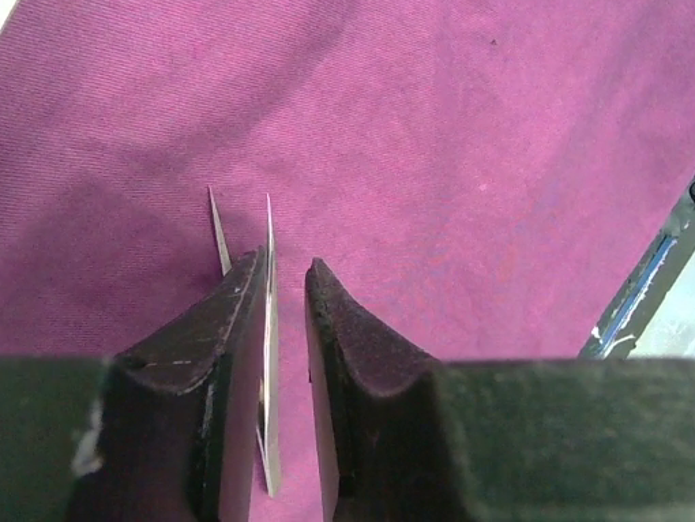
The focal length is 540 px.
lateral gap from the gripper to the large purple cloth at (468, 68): right: 6.5 centimeters
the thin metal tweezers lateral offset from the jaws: left: 0.5 centimeters
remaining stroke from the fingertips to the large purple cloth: 7.7 centimeters
